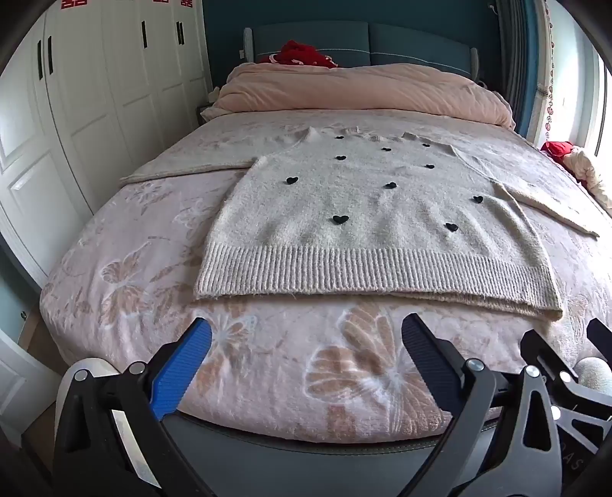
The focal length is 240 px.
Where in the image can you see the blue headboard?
[402,42]

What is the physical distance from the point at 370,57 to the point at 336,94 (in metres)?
0.981

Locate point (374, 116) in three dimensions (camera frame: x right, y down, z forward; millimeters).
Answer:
(258, -491, 748)

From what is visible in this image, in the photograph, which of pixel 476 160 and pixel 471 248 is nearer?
pixel 471 248

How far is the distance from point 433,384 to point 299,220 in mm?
243

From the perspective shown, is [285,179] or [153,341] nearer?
[153,341]

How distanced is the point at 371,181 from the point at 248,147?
30.7 centimetres

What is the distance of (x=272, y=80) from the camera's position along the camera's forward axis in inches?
32.89

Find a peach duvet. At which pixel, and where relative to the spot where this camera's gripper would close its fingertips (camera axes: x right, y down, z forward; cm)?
(363, 92), offset (25.2, -70.2, 68.8)

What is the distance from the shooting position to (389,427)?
5.39 inches

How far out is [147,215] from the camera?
0.336 meters

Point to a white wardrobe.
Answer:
[96,77]

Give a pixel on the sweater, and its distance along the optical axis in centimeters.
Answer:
[363,214], 29.3 centimeters

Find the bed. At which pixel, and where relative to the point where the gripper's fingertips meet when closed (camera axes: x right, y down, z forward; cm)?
[115,275], offset (-25.3, 0.1, 10.6)

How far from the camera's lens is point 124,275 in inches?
9.35

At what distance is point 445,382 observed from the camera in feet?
0.195

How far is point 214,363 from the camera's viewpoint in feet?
0.565

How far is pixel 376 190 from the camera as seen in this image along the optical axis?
0.332 meters

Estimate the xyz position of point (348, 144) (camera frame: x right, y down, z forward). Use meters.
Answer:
(0.098, -0.235, 0.486)

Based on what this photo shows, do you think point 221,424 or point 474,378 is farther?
point 221,424

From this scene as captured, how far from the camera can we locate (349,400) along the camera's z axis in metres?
0.152

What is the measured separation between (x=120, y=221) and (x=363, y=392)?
44.9cm
